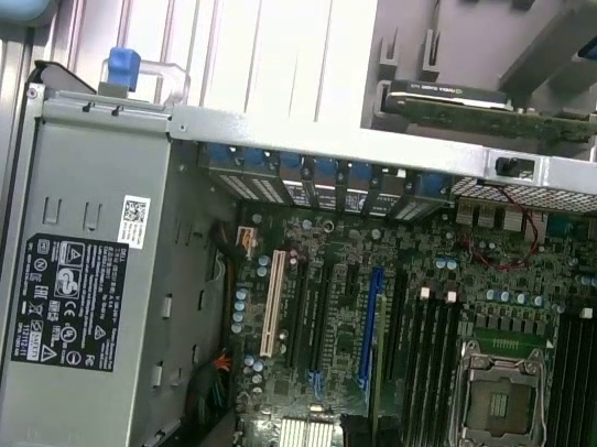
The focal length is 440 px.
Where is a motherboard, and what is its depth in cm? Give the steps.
Location: (424, 324)
Edge pixels: (229, 335), (557, 337)
Apparent size = sqrt((557 - 229)^2 + (337 - 335)^2) = 328 px
True size ≈ 27.6 cm
Distance = focal length * true size / apparent size = 440 * 27.6 / 328 = 37.0 cm
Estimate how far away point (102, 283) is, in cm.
21.3
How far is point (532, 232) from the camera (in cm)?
33.9
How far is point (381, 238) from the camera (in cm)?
36.5
